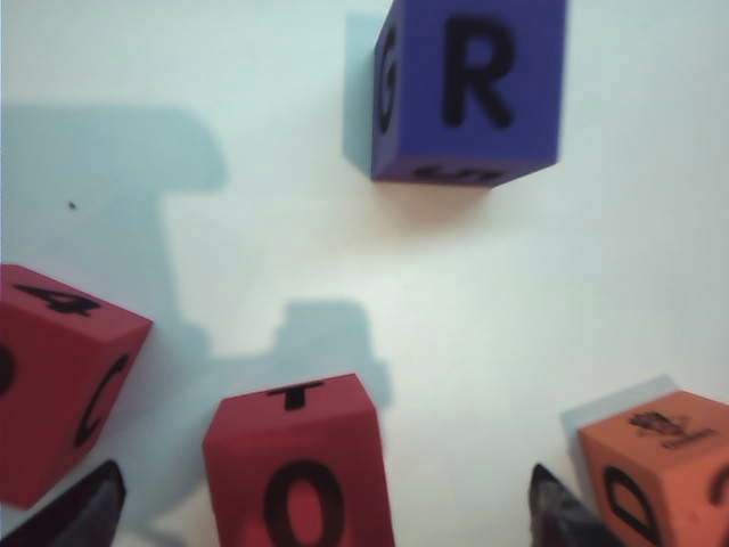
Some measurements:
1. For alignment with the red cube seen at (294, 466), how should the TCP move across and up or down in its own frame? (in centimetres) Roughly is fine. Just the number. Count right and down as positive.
(-1, +4)
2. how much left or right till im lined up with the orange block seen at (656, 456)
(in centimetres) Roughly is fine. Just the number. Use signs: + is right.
+11
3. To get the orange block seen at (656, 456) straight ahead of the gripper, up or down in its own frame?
down
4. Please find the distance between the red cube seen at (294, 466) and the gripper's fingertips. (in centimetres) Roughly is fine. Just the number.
6
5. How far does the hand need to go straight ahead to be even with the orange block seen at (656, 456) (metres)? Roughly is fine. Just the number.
0.06
